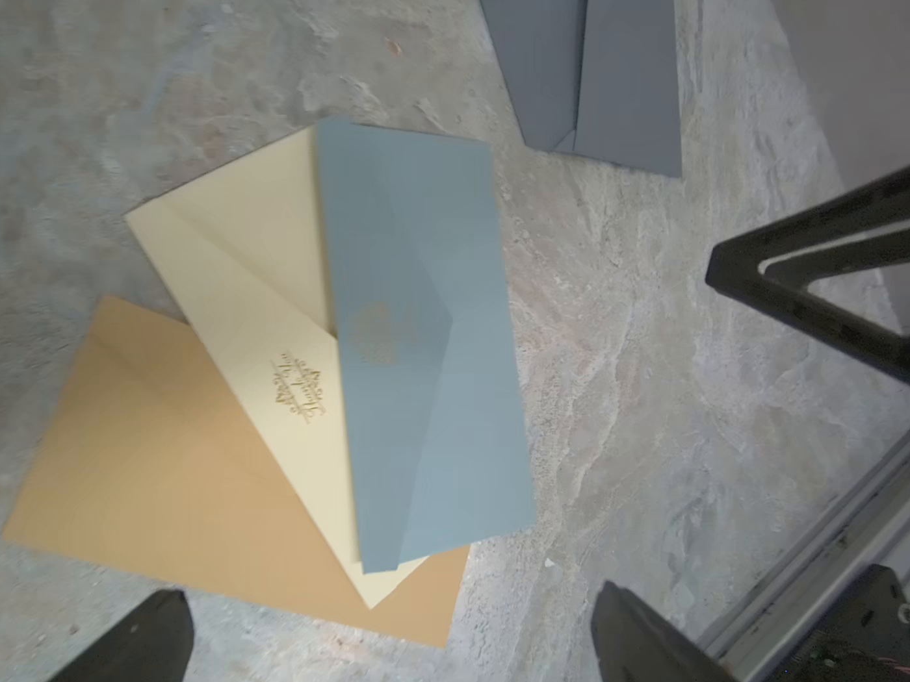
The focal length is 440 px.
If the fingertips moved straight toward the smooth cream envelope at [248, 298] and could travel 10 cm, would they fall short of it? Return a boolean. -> true
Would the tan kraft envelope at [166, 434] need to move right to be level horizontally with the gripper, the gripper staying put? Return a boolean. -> true
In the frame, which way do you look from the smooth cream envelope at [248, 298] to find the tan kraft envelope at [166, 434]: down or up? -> down
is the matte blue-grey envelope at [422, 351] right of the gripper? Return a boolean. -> true
